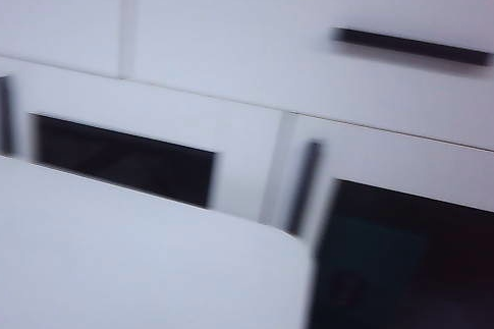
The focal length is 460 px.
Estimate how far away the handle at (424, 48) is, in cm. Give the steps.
Physical size ≈ 14.9 cm
Edges: (334, 33), (492, 60)
Size in the image = √((492 - 334)² + (60 - 33)²) = 160 px
Distance from the camera = focal length × physical size / size in the image = 460 × 14.9 / 160 = 42.8 cm
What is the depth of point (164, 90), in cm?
55.5
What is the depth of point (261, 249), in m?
0.489
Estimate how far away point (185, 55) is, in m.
0.528
